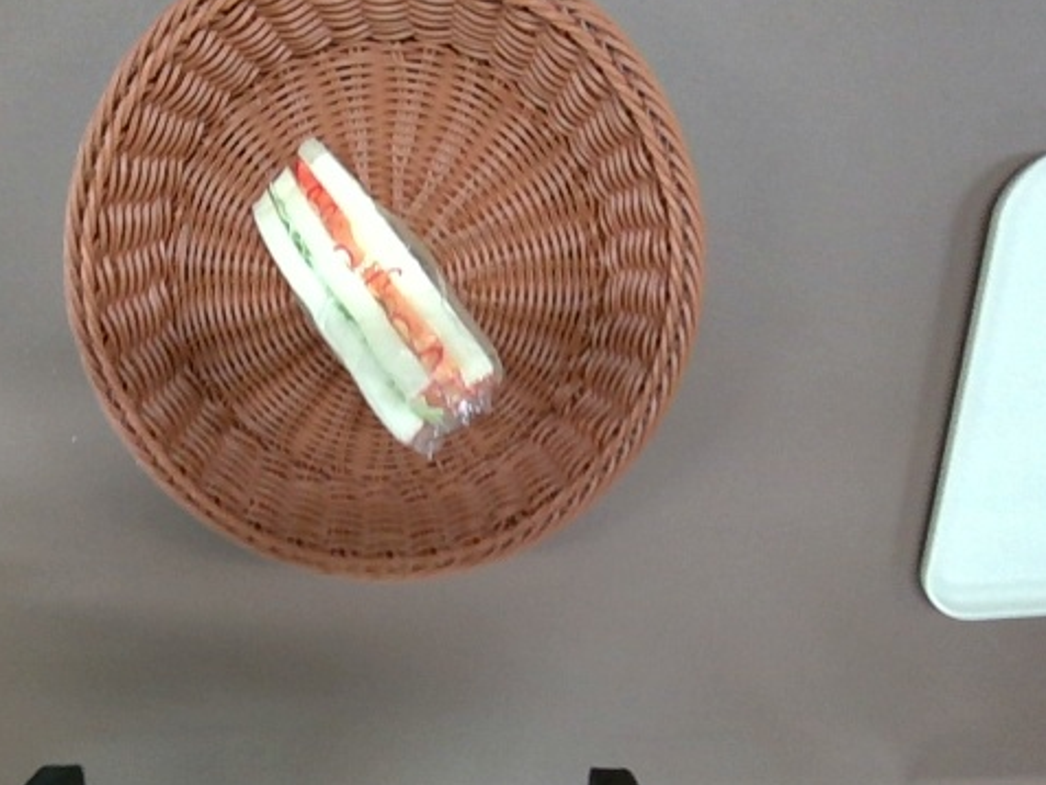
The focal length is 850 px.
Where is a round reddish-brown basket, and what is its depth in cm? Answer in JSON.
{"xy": [161, 389], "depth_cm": 42.8}
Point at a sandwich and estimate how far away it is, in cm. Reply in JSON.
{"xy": [376, 299], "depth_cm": 35.2}
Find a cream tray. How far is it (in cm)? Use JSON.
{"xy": [1016, 408], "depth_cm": 47.2}
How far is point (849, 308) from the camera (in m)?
0.45
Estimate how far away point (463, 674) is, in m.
0.54
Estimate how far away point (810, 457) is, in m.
0.48
